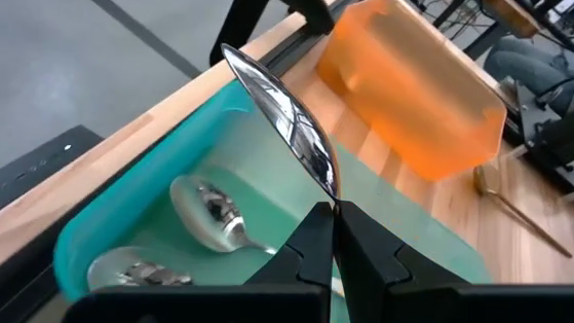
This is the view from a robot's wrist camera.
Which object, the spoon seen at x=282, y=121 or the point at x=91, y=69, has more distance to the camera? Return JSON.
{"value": "point at x=91, y=69"}

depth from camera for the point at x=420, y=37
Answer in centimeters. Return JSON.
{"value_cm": 37}

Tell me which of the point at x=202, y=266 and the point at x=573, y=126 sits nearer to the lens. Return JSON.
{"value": "point at x=202, y=266"}

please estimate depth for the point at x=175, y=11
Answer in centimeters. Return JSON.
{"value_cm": 166}

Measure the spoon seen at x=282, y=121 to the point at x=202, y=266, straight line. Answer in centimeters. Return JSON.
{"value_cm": 11}

